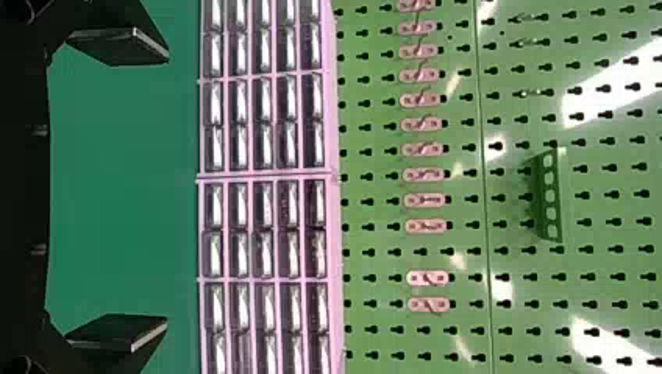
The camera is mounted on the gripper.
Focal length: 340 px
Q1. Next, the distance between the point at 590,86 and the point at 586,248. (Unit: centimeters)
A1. 30.4 centimeters

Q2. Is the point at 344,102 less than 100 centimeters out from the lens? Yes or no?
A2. yes

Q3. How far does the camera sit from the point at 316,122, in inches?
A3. 21.1 inches

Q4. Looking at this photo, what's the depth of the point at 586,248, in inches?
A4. 24.4 inches

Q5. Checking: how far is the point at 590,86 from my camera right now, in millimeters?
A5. 625 millimeters

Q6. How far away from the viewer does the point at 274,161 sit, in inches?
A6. 21.4 inches

